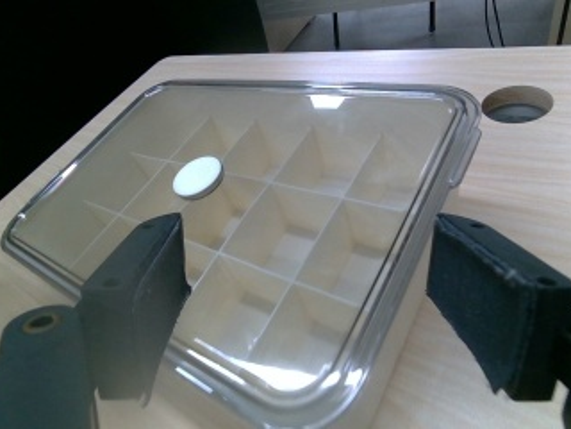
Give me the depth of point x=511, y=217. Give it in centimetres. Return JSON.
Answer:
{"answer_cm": 25.4}
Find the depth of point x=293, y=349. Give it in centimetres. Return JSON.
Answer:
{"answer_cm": 23.1}
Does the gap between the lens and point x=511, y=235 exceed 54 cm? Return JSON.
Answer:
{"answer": false}
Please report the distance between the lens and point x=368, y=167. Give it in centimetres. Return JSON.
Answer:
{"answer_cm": 26.2}
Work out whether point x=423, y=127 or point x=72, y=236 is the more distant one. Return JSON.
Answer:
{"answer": "point x=72, y=236"}
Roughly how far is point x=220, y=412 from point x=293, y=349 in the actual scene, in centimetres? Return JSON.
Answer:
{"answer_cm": 5.6}
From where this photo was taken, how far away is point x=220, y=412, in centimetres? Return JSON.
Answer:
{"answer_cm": 22.7}
